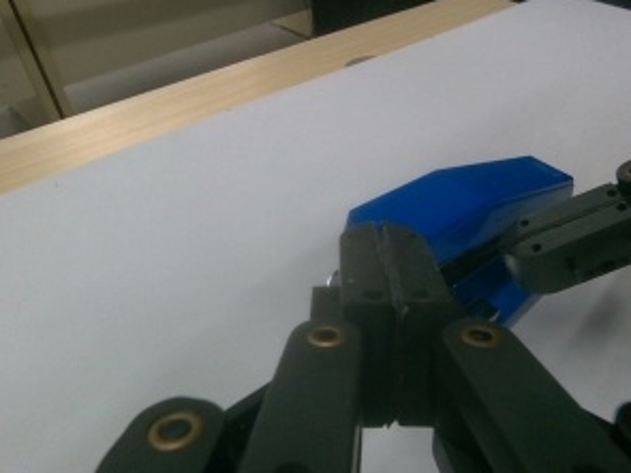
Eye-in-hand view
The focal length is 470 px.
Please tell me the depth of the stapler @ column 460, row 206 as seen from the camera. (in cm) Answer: 14.1
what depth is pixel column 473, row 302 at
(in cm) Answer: 16.5
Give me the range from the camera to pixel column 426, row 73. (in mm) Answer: 337
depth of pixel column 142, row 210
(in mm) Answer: 232
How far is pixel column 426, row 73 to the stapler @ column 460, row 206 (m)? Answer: 0.228
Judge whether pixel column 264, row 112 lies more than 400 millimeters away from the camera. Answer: nope
